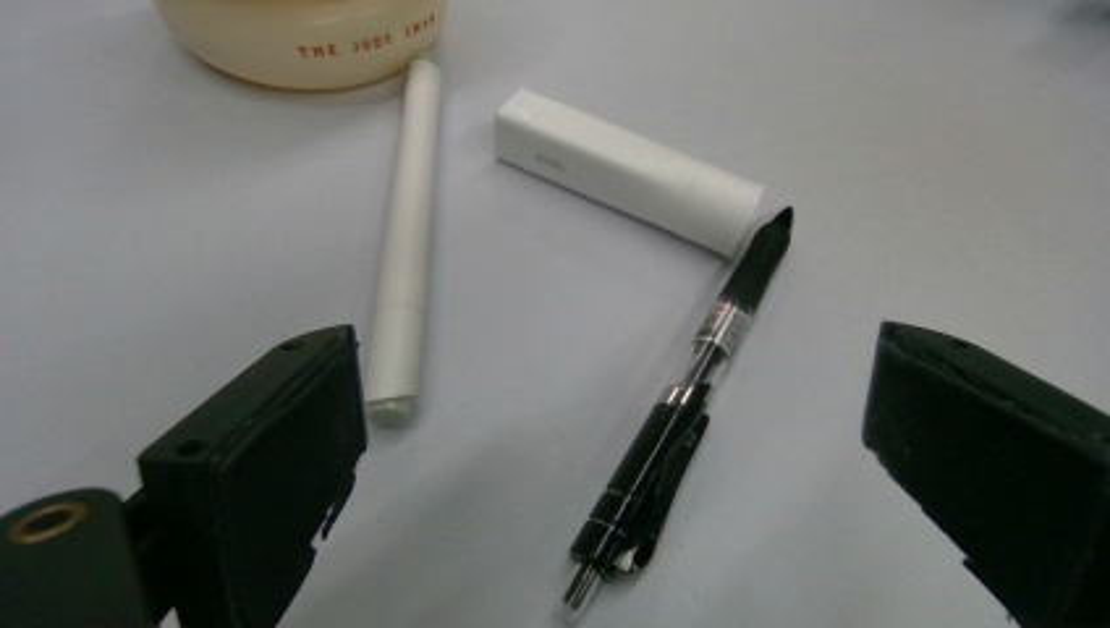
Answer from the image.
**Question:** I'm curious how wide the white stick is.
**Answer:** 0.5in

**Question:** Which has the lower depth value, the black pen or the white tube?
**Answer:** the black pen

